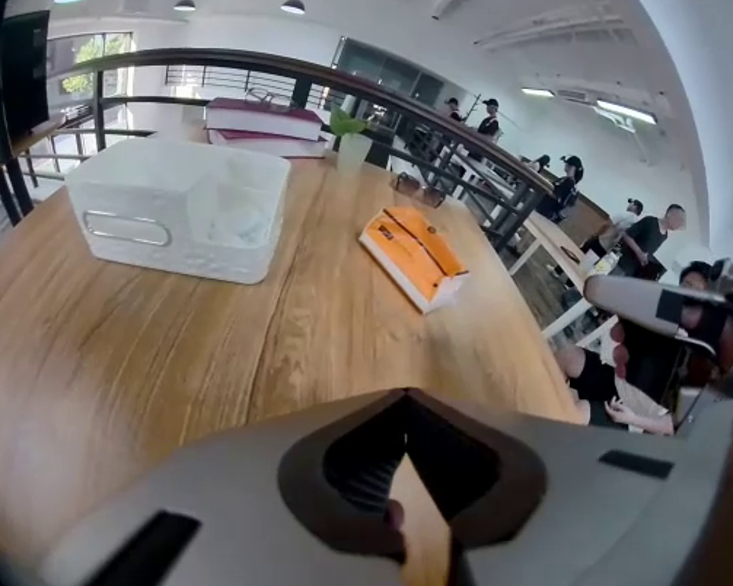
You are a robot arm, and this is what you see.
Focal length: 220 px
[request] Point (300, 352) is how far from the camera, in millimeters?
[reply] 212 millimeters
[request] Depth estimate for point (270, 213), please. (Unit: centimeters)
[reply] 22.1 centimeters
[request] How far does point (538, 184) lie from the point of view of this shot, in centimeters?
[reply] 87.0 centimeters
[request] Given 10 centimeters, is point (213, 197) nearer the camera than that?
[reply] no
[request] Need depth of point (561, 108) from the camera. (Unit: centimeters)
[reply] 279.5 centimeters
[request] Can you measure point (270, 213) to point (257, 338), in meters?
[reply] 0.127 meters
